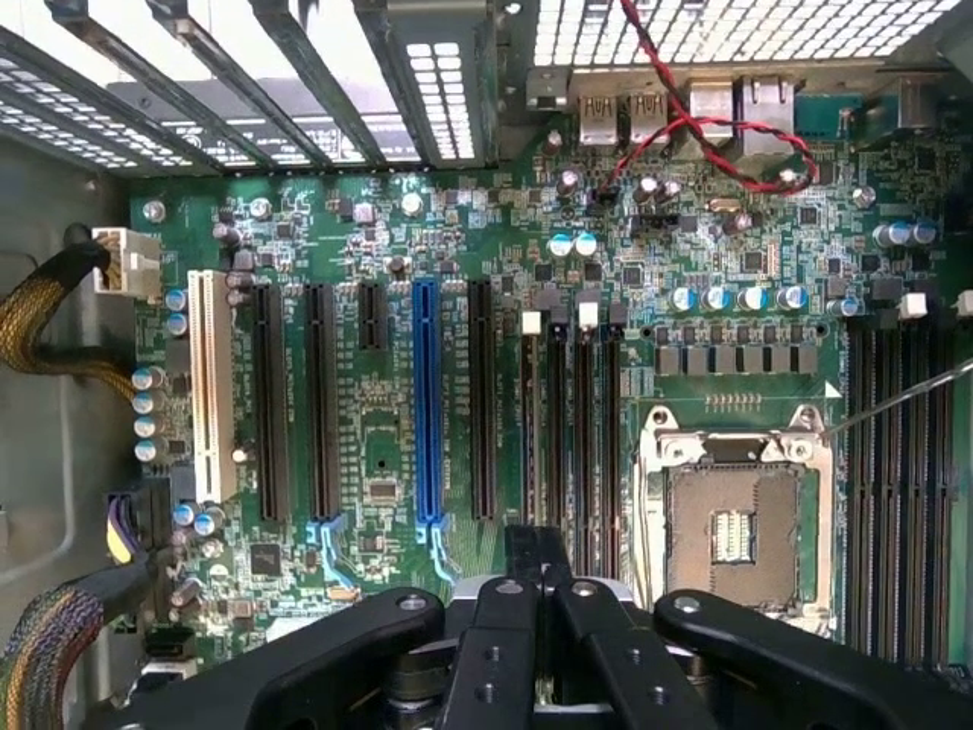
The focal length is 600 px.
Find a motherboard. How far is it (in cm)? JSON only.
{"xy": [380, 304], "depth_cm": 22.3}
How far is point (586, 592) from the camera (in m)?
0.11
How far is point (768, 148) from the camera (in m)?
0.20
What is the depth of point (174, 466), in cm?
23.2
